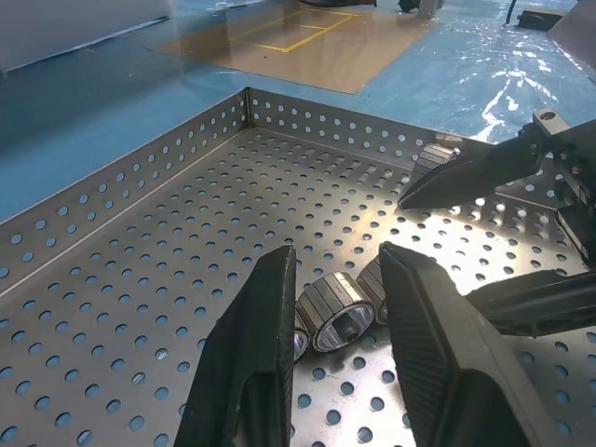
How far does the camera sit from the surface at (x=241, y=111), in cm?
35.2 cm
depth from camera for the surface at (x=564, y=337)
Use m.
0.188 m
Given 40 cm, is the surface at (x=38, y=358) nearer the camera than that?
yes
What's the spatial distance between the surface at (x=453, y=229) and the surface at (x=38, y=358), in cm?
25.5 cm
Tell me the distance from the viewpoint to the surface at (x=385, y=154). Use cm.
31.3 cm
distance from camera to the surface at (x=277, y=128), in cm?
35.4 cm
